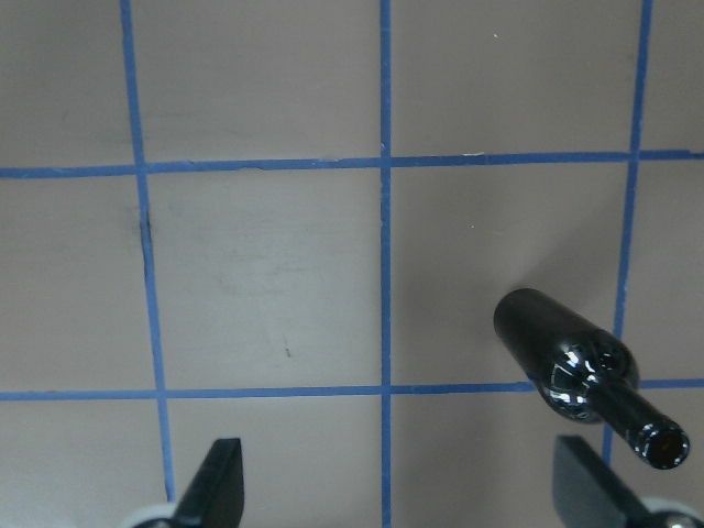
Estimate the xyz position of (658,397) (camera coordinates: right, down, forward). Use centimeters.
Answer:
(32.2, 14.4, 54.2)

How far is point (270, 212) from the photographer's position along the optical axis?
0.507 meters

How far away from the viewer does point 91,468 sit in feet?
1.845

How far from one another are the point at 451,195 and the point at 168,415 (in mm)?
379

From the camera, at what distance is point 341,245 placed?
513 mm

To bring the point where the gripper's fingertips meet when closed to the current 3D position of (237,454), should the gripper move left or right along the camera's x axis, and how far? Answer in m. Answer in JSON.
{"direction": "left", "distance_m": 0.045}

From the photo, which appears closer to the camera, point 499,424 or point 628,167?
point 628,167

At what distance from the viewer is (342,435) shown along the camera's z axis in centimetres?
55.3

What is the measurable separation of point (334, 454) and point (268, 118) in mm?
361

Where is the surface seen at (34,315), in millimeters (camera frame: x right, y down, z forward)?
(-336, 54, 529)

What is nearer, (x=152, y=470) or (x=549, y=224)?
(x=549, y=224)

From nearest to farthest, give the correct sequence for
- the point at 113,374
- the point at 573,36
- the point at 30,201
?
the point at 573,36, the point at 30,201, the point at 113,374

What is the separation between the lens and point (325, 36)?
474 millimetres

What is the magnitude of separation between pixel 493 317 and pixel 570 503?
402 millimetres

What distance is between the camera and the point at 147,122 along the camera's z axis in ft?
1.610

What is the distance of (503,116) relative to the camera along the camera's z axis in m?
0.487

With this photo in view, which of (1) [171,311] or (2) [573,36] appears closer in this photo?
(2) [573,36]

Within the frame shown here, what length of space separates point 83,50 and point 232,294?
27.1 centimetres

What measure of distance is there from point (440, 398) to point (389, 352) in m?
0.075

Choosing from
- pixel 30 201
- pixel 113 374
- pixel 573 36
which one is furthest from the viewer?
pixel 113 374

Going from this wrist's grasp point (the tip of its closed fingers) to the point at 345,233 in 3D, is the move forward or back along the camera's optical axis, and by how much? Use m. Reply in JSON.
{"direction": "forward", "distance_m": 0.350}

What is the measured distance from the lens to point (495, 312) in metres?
0.518

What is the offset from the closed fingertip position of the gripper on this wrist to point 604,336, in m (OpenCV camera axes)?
(0.171, -0.005, 0.215)

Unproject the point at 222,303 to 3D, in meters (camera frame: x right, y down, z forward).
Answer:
(-0.138, 0.041, 0.525)

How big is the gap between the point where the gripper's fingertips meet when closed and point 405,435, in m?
0.414

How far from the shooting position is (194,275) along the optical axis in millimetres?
519

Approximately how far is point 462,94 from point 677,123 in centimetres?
20.9
